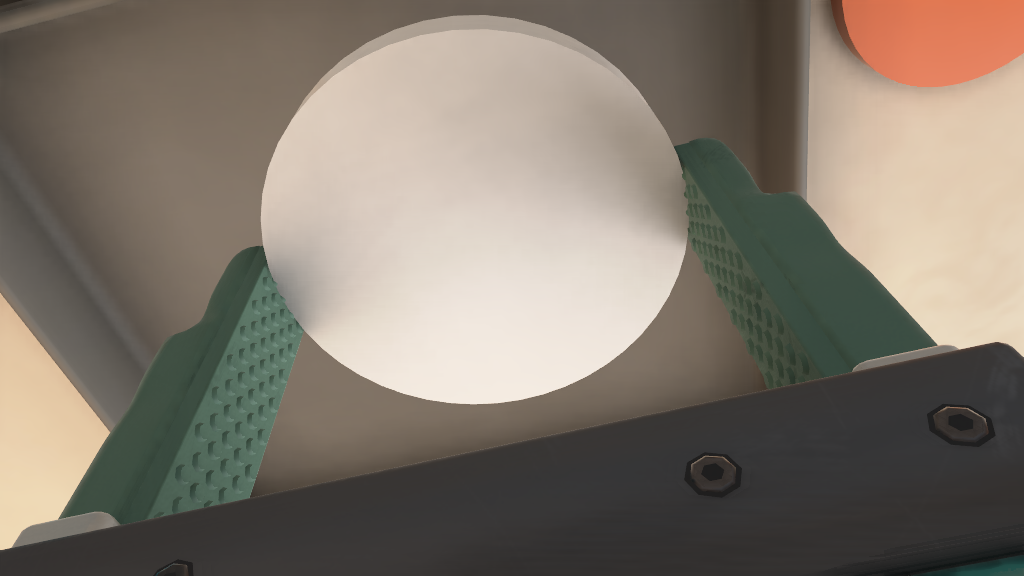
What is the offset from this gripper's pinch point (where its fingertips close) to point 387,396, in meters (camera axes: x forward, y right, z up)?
(0.123, -0.043, -0.056)

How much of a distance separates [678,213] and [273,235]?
83 mm

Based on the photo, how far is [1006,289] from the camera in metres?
0.273

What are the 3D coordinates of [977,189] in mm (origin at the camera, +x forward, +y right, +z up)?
(247, 169, 36)

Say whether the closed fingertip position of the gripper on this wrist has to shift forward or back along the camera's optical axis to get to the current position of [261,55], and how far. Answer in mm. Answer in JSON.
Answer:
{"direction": "forward", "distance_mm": 47}

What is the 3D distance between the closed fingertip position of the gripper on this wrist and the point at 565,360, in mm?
36

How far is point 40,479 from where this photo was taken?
11.93 inches

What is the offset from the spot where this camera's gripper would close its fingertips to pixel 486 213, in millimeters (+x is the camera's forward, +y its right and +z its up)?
(-14, 2, 3)

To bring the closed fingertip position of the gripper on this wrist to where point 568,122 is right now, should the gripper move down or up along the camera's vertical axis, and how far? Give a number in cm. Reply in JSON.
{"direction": "up", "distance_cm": 1.9}

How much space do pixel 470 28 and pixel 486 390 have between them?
0.084 meters

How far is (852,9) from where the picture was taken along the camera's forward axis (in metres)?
0.202

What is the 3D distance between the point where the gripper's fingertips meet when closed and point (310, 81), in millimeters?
89

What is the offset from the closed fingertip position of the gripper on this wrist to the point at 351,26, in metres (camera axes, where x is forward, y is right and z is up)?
(0.044, -0.039, 0.063)

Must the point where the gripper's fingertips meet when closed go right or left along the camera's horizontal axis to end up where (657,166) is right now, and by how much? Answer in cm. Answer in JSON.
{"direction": "right", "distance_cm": 3.6}

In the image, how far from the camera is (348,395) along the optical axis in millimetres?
274

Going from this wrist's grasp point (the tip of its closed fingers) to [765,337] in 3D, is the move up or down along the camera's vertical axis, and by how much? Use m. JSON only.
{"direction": "down", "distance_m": 0.020}

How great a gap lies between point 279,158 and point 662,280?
83 millimetres

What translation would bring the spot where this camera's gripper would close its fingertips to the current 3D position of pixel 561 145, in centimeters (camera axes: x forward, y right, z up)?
(-2.1, 1.7, 1.5)

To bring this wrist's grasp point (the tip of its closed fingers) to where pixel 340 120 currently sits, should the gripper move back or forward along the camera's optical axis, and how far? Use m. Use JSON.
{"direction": "back", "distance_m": 0.026}

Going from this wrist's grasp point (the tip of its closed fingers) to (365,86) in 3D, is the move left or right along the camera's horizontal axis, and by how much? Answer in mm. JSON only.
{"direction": "left", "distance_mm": 19}
